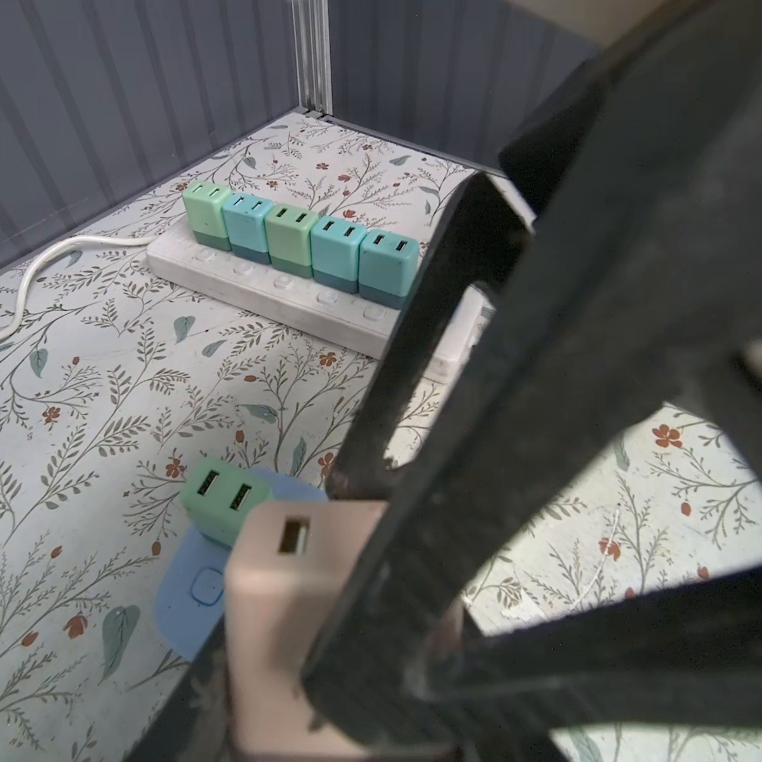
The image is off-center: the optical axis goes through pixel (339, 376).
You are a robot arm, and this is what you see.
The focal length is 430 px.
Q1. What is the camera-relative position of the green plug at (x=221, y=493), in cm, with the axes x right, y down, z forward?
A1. (-5.7, 5.0, 20.2)

